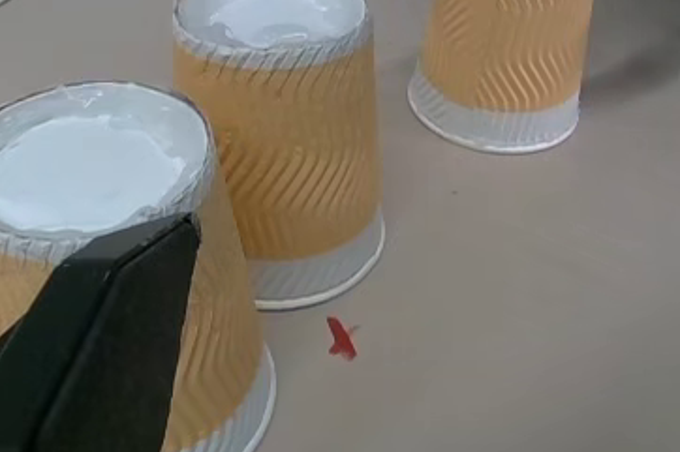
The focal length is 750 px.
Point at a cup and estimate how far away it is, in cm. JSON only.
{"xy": [498, 77], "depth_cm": 28.6}
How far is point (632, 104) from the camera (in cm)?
33.7
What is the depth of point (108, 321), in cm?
7.2
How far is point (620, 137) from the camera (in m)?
0.32
